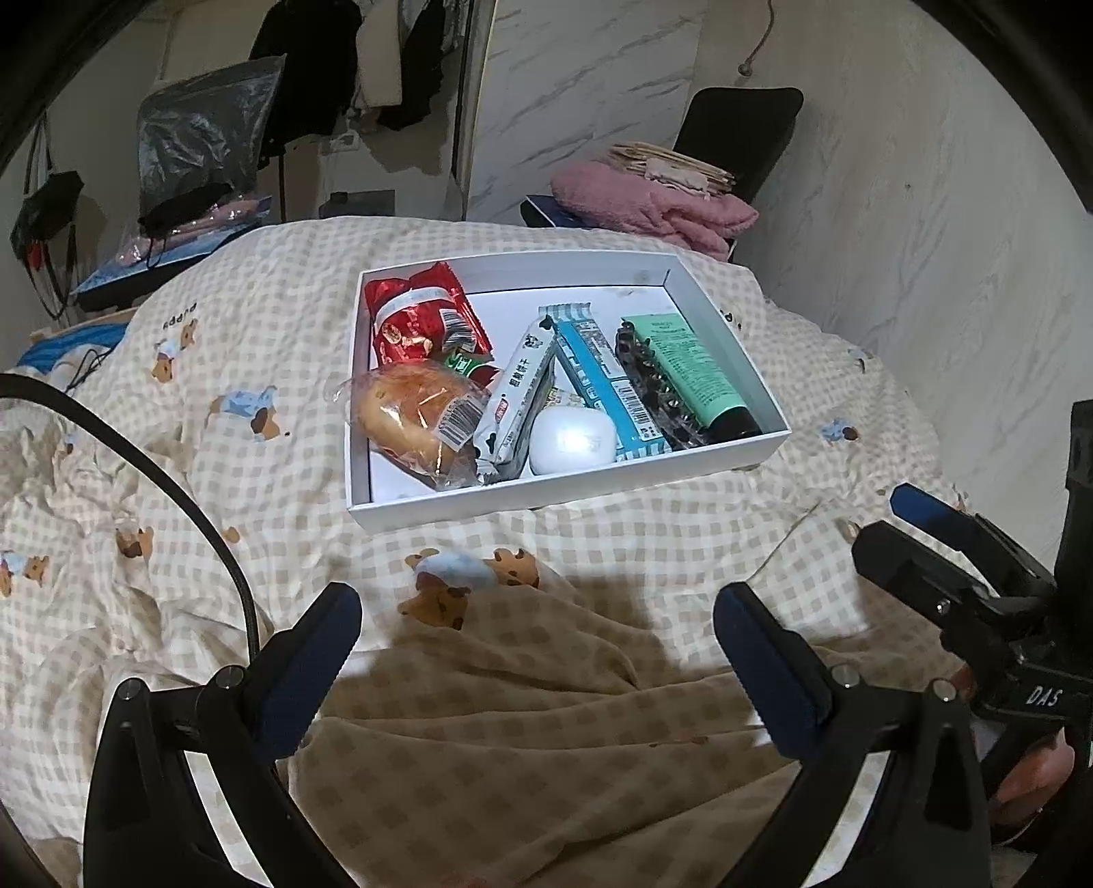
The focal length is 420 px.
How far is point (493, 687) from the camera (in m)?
0.16
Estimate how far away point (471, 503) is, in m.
0.21
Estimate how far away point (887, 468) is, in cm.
33.7
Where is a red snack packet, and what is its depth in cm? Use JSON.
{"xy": [420, 317], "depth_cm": 24.6}
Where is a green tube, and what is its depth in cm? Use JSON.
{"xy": [690, 369], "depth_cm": 27.1}
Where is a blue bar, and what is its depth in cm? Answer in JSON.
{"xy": [605, 385], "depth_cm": 26.2}
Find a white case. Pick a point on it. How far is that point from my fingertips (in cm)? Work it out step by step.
Where the fingertips would meet: pixel (534, 575), depth ≈ 13.1 cm
White case: pixel (570, 440), depth ≈ 22.9 cm
Ahead = object depth − fingertip depth = 22.9 − 13.1 = 9.8 cm
Right of the fingertips ≈ 2.0 cm
Down from the fingertips ≈ -4.9 cm
Distance = √(ahead² + right² + down²) = √(9.8² + 2.0² + (-4.9)²) = 11.1 cm
